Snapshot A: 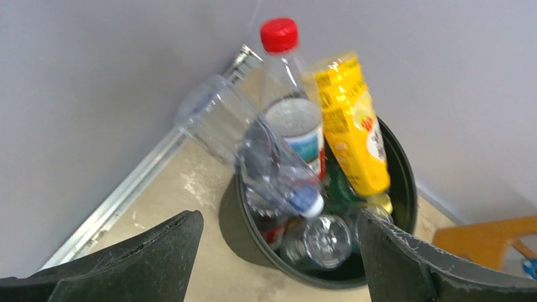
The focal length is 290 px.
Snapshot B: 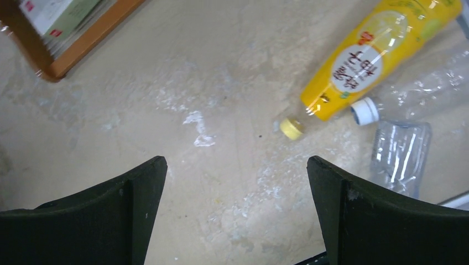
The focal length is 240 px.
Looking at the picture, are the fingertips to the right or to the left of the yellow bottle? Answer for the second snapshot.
left

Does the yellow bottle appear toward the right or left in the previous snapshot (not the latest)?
right

